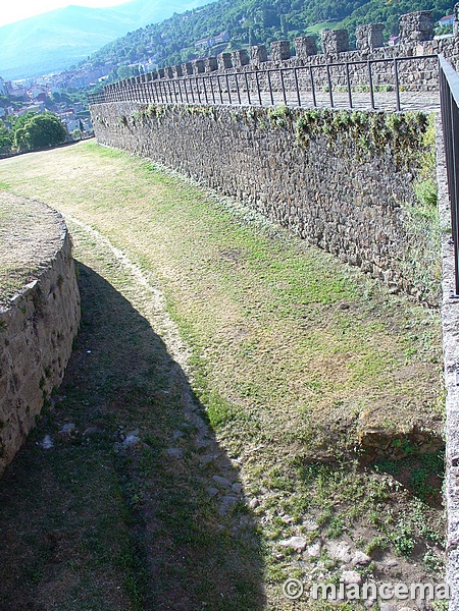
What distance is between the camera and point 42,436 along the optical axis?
7.85m

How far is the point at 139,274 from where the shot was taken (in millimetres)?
13766

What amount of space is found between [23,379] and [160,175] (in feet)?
48.2

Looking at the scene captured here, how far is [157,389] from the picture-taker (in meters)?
9.24

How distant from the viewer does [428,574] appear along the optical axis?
639 centimetres

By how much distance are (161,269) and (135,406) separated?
18.3 ft

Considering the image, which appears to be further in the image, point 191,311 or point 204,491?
point 191,311

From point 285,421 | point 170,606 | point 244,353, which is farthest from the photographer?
point 244,353

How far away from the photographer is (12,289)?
818 centimetres

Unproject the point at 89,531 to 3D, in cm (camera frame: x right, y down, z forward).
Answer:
(-143, 231, 652)

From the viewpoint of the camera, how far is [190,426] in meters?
8.50

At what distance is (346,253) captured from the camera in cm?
1209

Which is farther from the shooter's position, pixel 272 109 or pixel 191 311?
pixel 272 109

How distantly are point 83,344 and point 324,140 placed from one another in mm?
5847

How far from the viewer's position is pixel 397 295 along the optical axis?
1055cm

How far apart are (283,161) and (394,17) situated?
32.2 ft

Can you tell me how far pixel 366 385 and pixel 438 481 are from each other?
1.71 m

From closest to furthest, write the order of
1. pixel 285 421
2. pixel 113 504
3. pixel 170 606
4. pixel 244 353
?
pixel 170 606
pixel 113 504
pixel 285 421
pixel 244 353

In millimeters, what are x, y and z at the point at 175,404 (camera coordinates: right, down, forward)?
(-751, 1394, 8961)

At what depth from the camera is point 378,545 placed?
670 centimetres

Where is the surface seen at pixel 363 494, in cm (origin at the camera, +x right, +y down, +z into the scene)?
(154, 217, 734)

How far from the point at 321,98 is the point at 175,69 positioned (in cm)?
1257

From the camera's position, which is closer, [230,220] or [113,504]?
[113,504]
